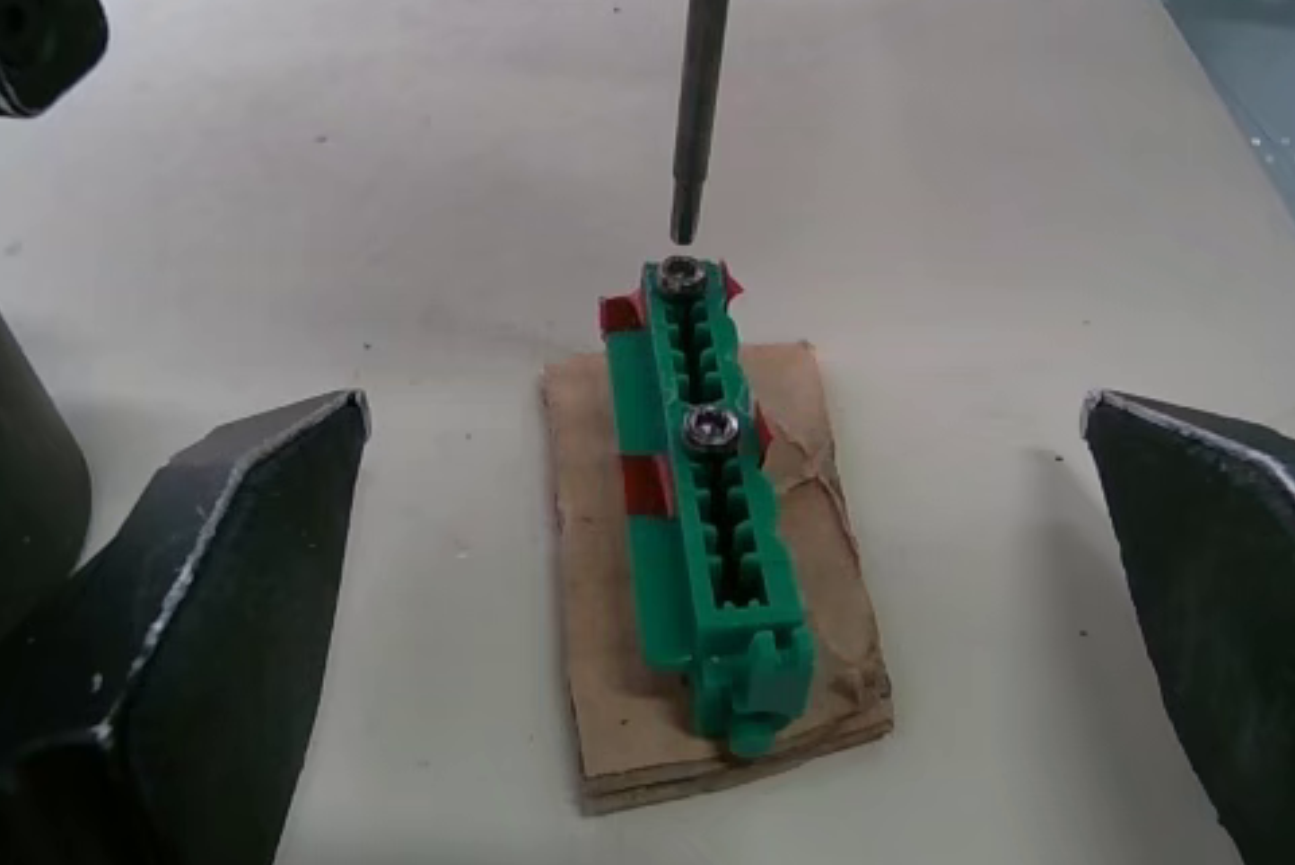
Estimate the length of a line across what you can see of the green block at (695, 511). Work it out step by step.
Real size: about 1.4 cm
Endpoints: (629, 527), (774, 493)
Size in the image = sqrt((774 - 629)^2 + (527 - 493)^2) = 149 px
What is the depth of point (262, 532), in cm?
7.3
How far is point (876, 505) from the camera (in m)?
0.110
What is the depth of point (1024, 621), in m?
0.099
